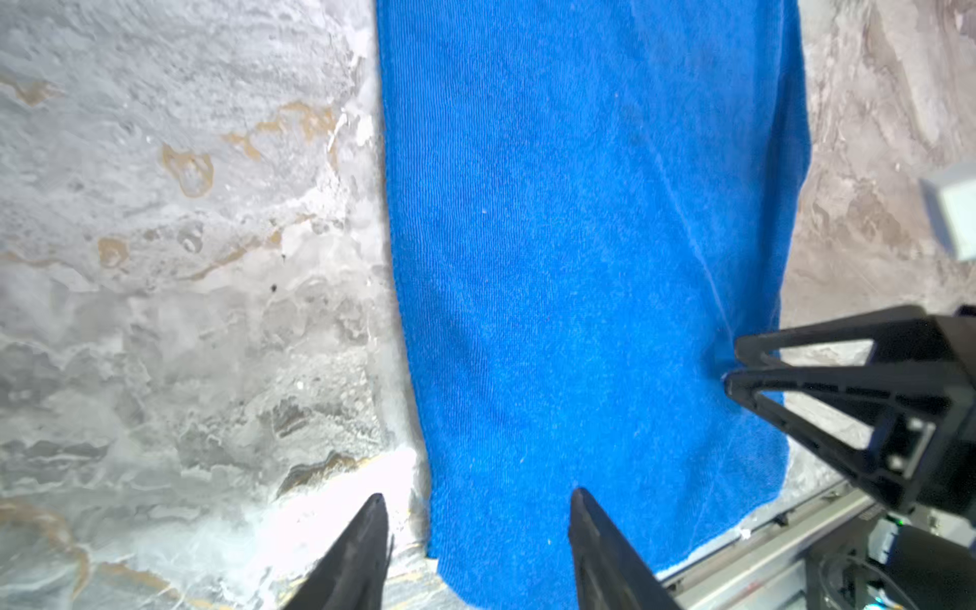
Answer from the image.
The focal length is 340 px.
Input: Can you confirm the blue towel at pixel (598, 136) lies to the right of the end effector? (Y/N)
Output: Y.
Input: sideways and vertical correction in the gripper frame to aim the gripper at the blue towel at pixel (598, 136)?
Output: Right by 64 mm, up by 85 mm.
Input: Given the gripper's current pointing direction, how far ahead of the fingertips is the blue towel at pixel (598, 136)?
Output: Approx. 133 mm.
